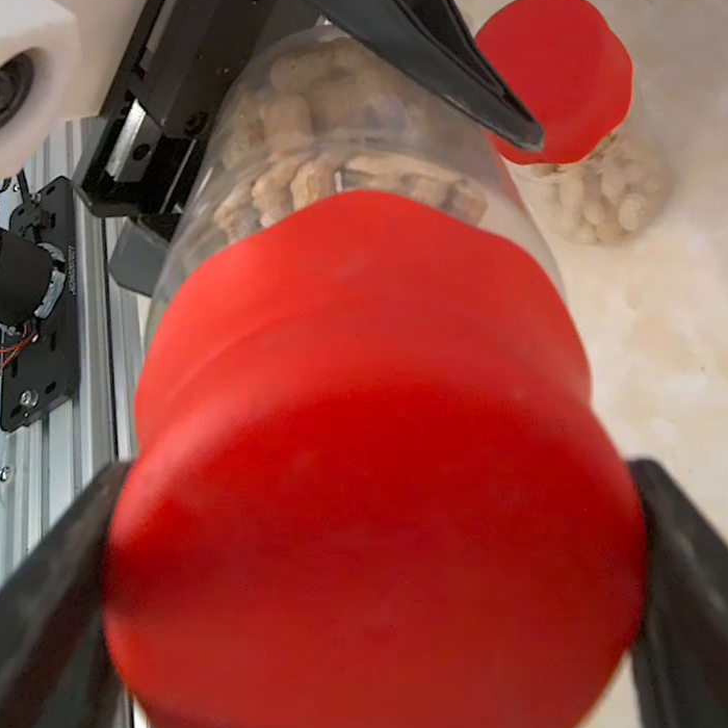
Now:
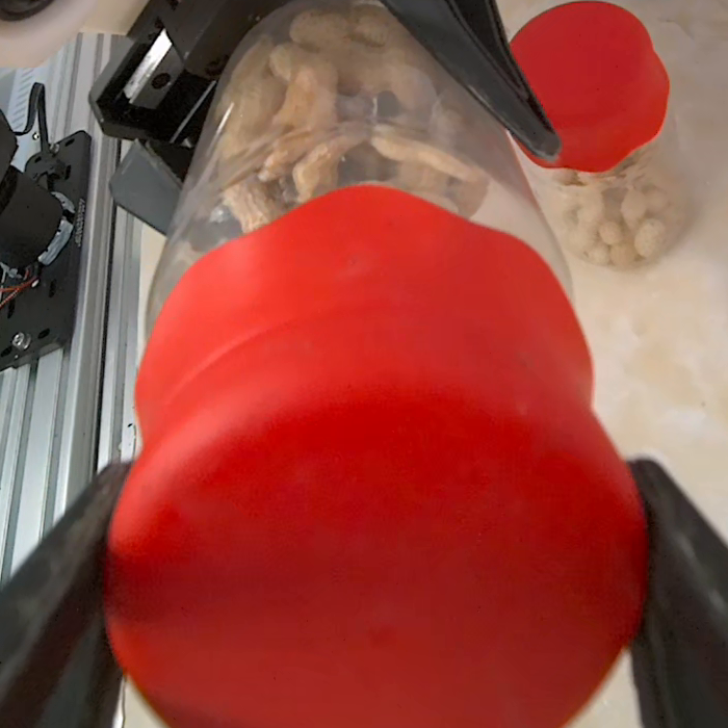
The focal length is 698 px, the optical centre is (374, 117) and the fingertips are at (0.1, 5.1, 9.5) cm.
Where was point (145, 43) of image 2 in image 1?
[118, 118]
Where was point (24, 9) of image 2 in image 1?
out of view
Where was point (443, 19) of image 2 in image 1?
[407, 36]
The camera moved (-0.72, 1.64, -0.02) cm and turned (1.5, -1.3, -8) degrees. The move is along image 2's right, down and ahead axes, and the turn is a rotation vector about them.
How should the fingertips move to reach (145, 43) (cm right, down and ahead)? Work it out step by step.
In image 1: (118, 118)
Lens distortion: small, but non-square pixels can throw off triangulation
Depth by eye ≈ 19.0 cm
Right of the camera = (x − centre x) × depth / focal length = (145 − 374) × 19.0 / 698 = -6.2 cm
Down from the camera = (y − centre y) × depth / focal length = (43 − 117) × 19.0 / 698 = -2.0 cm
Offset = (right, down, depth) − fingertips = (-6.2, -2.0, 19.0) − (0.1, 5.1, 9.5) = (-6.3, -7.1, 9.5) cm
Between the fingers? no
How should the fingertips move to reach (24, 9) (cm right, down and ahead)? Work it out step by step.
In image 1: out of view, so can't triangulate
Depth by eye ≈ 12.5 cm
Right of the camera = (x − centre x) × depth / focal length = (24 − 374) × 12.5 / 698 = -6.3 cm
Down from the camera = (y − centre y) × depth / focal length = (9 − 117) × 12.5 / 698 = -1.9 cm
Offset = (right, down, depth) − fingertips = (-6.3, -1.9, 12.5) − (0.1, 5.1, 9.5) = (-6.4, -7.0, 3.0) cm
Between the fingers? no
